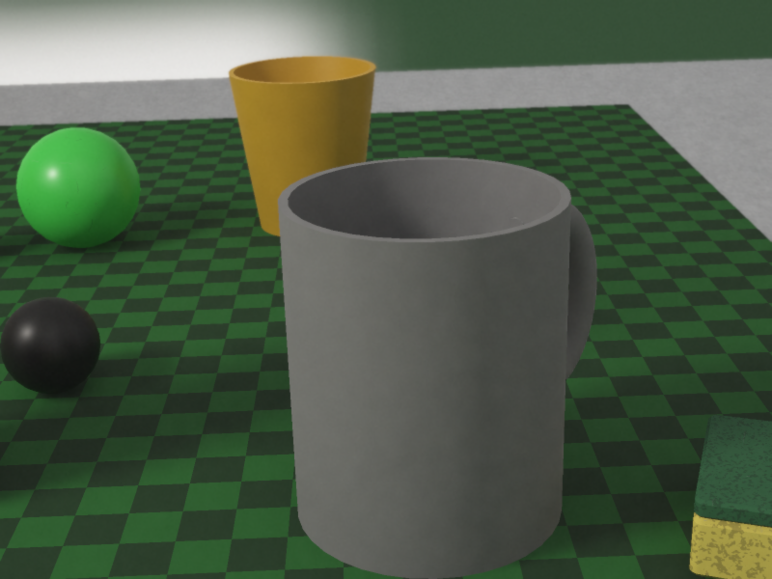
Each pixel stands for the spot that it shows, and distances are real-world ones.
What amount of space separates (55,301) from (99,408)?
0.047 meters

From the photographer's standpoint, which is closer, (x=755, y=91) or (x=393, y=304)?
(x=393, y=304)

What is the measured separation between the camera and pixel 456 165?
1.300ft

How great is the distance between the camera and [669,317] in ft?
1.777

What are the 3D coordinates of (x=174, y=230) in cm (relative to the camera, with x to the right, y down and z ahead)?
(-12.4, -3.5, 68.4)

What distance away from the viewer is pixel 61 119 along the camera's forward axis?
417.0cm

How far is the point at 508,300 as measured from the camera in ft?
1.081

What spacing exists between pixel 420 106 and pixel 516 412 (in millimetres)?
3913

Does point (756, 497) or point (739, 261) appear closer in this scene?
point (756, 497)

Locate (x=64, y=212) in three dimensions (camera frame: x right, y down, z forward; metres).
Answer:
(-0.172, -0.041, 0.622)

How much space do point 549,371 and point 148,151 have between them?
0.571 meters

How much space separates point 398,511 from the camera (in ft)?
1.146

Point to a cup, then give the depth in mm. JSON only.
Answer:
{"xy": [300, 121], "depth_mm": 629}

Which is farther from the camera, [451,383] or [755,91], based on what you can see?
[755,91]

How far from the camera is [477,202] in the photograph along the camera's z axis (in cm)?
39.8

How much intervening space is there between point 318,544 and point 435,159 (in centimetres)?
13.4

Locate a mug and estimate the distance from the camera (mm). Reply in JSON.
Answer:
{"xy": [431, 358], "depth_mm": 330}

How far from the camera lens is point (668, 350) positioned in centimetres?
50.7

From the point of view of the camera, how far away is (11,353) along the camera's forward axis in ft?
1.527
